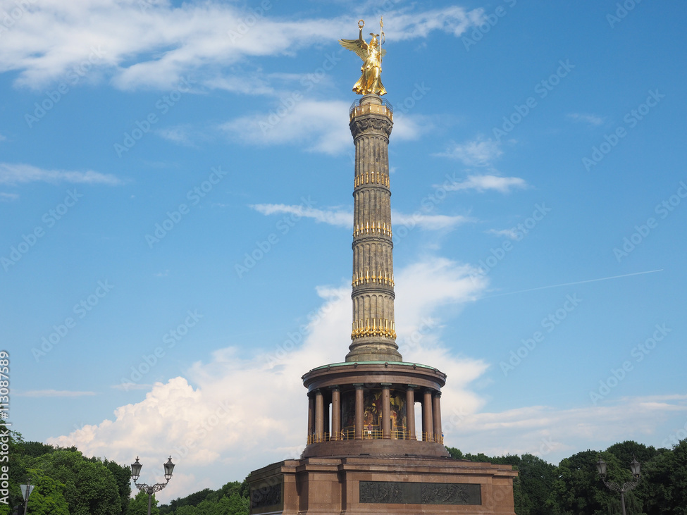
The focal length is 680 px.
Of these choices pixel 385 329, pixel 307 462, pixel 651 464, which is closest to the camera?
pixel 307 462

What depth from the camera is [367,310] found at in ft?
111

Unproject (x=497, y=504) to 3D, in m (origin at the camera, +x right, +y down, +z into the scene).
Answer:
(6.26, 10.05, 27.86)

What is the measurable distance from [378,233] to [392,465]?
40.4 feet

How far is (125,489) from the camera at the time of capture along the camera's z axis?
6447cm

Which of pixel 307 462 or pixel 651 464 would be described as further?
pixel 651 464

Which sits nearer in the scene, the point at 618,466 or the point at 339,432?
the point at 339,432

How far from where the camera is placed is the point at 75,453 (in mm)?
55307

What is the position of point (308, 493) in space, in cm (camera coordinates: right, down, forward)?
(-138, 924, 2673)

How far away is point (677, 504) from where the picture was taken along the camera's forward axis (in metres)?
43.9

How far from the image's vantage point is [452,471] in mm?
27410

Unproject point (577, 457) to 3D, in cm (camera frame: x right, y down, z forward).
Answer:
(2037, 1742, 5956)

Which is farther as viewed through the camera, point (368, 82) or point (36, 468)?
point (36, 468)

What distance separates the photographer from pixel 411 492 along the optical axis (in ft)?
88.1

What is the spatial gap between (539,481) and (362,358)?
45271 millimetres

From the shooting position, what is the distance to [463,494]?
2744 centimetres

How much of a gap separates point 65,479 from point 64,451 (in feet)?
27.1

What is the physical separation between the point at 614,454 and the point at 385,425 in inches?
1465

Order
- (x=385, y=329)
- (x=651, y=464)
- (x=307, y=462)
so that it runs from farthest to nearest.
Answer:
(x=651, y=464) → (x=385, y=329) → (x=307, y=462)

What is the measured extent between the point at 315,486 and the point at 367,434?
4148 mm

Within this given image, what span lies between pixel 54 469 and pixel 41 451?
2420 centimetres

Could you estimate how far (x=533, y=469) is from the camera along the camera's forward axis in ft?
244

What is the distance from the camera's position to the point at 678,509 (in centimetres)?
4328
